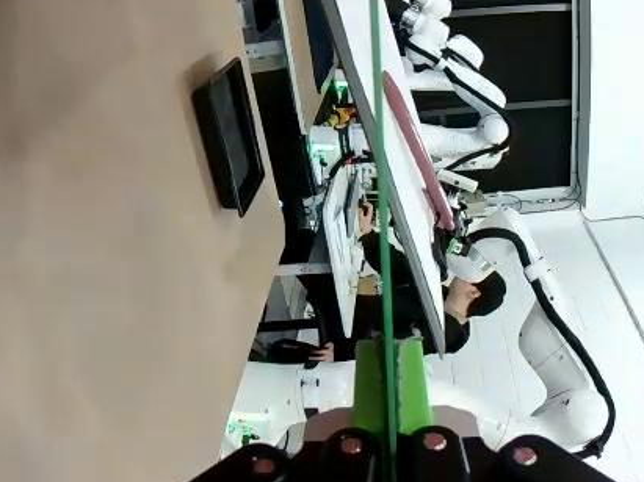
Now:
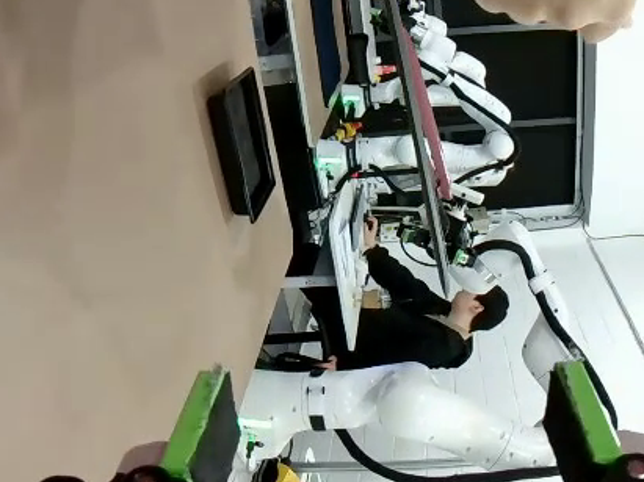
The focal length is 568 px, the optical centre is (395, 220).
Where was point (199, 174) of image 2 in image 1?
[185, 169]
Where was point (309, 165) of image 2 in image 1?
[302, 152]
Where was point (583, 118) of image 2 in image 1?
[579, 100]
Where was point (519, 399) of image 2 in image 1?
[517, 388]
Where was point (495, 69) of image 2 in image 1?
[493, 51]
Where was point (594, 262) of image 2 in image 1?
[591, 244]
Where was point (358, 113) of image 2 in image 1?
[351, 98]
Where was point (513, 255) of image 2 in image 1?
[507, 243]
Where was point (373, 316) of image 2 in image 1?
[369, 303]
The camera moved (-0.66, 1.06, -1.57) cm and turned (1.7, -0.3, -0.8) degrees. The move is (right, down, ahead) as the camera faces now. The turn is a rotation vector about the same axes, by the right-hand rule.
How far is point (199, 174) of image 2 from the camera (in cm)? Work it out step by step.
Match in image 1: (185, 169)
Lens distortion: too large to triangulate
Depth by eye ≈ 64.2 cm
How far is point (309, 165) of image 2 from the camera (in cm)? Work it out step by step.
Match in image 1: (302, 152)
Lens distortion: small
Corrected for the turn = (302, 152) rotated by (-1.7, 0.3, 0.8) degrees = (306, 168)
Shift in x = 306 - 309 = -3 px, too small to triangulate
Depth by eye ≈ 191.4 cm
